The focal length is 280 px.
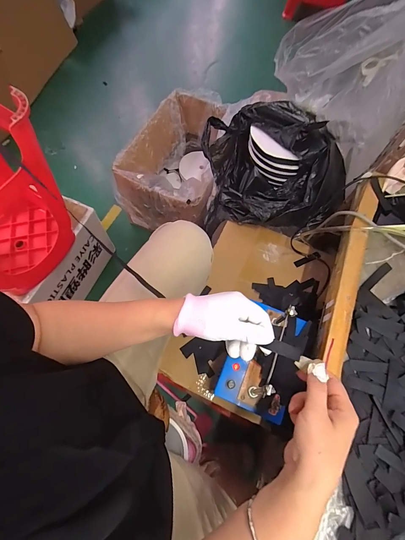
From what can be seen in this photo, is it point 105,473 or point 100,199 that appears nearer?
point 105,473

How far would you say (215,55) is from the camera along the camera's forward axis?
1.778 metres

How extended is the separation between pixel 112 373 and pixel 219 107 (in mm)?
1073

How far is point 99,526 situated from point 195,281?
358mm

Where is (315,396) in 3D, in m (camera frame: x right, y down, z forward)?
(0.118, 0.132, 0.289)

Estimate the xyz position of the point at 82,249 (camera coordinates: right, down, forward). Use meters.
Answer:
(-0.416, -0.069, 0.962)

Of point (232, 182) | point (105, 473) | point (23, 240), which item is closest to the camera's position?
point (105, 473)

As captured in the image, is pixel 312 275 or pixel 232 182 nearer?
pixel 312 275

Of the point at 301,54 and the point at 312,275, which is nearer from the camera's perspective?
the point at 301,54

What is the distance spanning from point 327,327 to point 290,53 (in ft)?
1.890

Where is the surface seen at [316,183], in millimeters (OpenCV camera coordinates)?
(270, -204, 657)

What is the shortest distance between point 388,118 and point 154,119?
0.809m

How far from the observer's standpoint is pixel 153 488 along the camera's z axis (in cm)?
34.4

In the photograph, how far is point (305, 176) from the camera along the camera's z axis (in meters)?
0.706

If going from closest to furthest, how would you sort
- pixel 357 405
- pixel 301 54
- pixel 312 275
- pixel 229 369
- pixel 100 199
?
pixel 357 405 → pixel 229 369 → pixel 301 54 → pixel 312 275 → pixel 100 199

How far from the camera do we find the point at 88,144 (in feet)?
4.702

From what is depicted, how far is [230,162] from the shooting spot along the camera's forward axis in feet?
2.510

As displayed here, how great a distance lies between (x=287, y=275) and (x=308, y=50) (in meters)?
0.444

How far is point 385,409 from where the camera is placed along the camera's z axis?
37.9cm

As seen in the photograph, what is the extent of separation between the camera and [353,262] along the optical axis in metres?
0.452

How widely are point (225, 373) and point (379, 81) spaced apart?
2.042 feet

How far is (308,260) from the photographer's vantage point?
26.86 inches

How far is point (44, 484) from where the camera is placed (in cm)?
19.4
